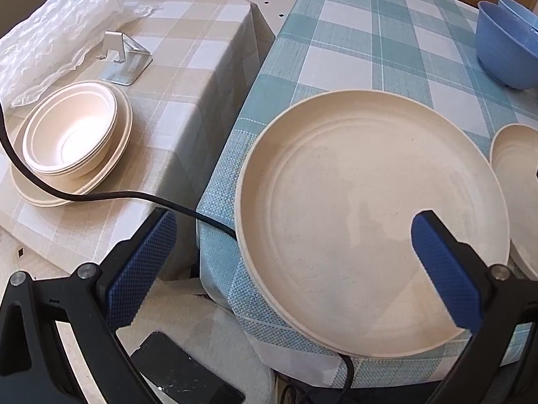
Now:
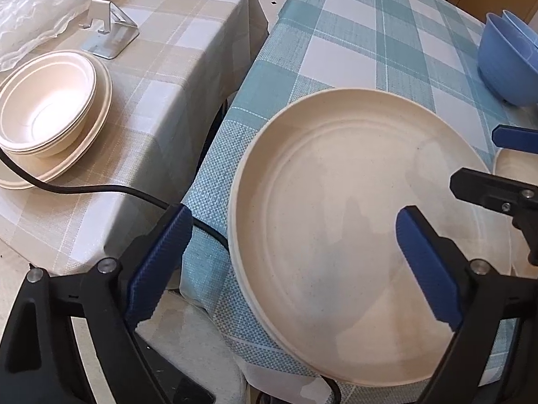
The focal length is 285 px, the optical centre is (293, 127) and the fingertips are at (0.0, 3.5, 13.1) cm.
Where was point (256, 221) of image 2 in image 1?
[261, 215]
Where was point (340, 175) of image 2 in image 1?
[339, 170]
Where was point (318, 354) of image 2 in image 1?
[328, 331]
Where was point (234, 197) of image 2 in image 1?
[238, 196]
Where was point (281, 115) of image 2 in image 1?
[278, 119]
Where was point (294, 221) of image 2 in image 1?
[297, 213]
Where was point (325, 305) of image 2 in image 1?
[332, 286]
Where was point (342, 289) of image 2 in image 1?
[349, 271]
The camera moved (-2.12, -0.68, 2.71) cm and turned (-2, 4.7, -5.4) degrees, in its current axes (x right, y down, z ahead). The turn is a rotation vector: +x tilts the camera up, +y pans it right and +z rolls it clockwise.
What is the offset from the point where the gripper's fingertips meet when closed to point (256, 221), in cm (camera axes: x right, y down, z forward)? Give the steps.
In image 1: (261, 215)
Lens distortion: small
Corrected for the turn = (261, 215) rotated by (2, -4.7, 5.4) degrees = (230, 201)
Parallax in x = 230 − 256 = -26 px
Pixels from centre = 230 − 293 = -63 px
Depth = (focal length × move right − pixels from centre × move ahead) / parallax = (285 × (-2.12) − (-63) × 2.71) / (-26) = (-604.2 − (-170.73)) / (-26) = -433.47 / (-26) = 16.7 cm
Right of the camera ≈ -2.3 cm
Down from the camera ≈ 5.7 cm
From the fingertips = (right, down, depth) − fingertips = (-2.3, 5.7, 16.7) − (0.0, 3.5, 13.1) = (-2.3, 2.2, 3.6) cm
Would the fingertips close on that exact spot? no
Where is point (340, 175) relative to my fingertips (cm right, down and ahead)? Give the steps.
In image 1: (339, 170)
Lens distortion: small
Corrected for the turn = (339, 170) rotated by (2, -4.7, 5.4) degrees = (311, 163)
Parallax in x = 311 − 340 = -29 px
Pixels from centre = 311 − 293 = 18 px
Depth = (focal length × move right − pixels from centre × move ahead) / parallax = (285 × (-2.12) − 18 × 2.71) / (-29) = (-604.2 − 48.78) / (-29) = -652.98 / (-29) = 22.5 cm
Right of the camera = (x − centre x) × depth / focal length = (340 − 293) × 22.5 / 285 = 3.7 cm
Down from the camera = (y − centre y) × depth / focal length = (175 − 127) × 22.5 / 285 = 3.8 cm
From the fingertips = (right, down, depth) − fingertips = (3.7, 3.8, 22.5) − (0.0, 3.5, 13.1) = (3.7, 0.3, 9.4) cm
Would the fingertips close on that exact spot? no
